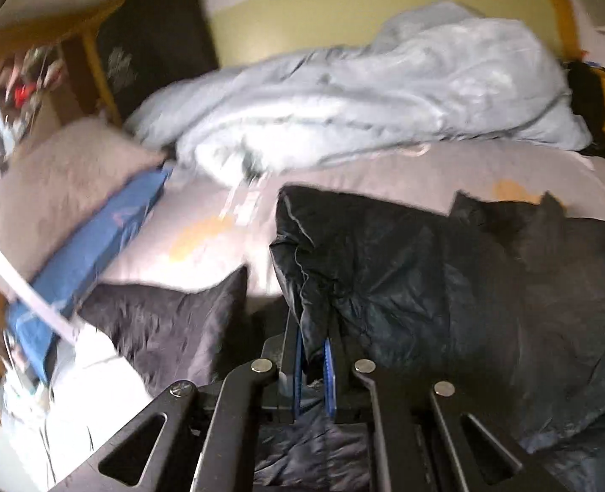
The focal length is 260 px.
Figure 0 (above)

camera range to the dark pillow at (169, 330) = 11.0 in
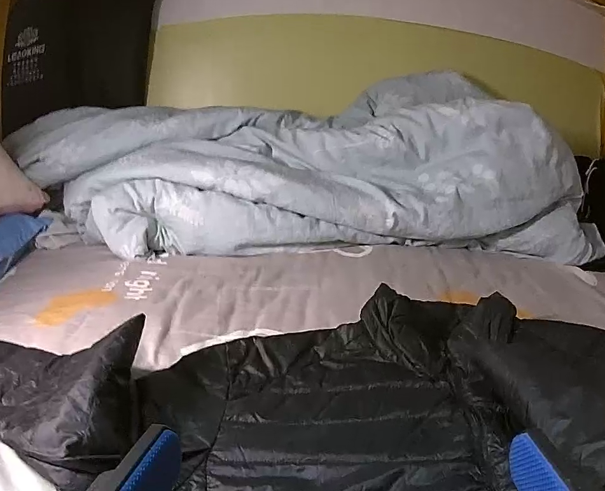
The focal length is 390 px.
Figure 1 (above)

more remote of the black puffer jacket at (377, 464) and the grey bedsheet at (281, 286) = The grey bedsheet
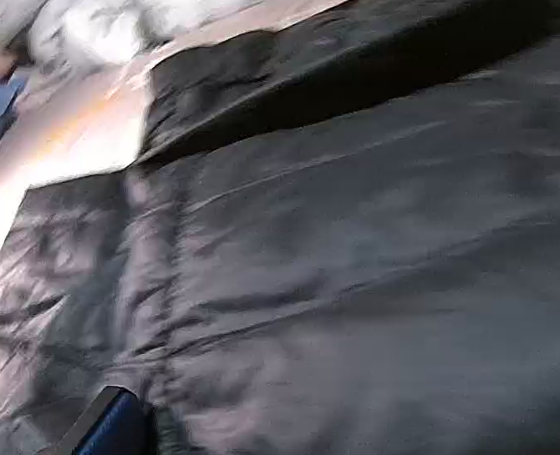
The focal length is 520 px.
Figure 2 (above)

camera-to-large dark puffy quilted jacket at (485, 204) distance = 3.7 in
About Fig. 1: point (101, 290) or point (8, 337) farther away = Point (101, 290)
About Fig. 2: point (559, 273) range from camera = 3.0 in
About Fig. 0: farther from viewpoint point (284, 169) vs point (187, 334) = Point (284, 169)
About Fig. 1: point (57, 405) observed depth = 8.7 in
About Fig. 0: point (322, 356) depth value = 3.5 in
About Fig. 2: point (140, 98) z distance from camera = 20.3 in
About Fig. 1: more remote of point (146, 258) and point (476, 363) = Point (146, 258)
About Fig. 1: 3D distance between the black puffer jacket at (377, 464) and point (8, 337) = 19.4 in
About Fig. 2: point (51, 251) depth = 6.2 in
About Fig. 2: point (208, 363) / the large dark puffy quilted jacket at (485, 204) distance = 2.5 in
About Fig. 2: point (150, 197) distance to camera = 6.2 in
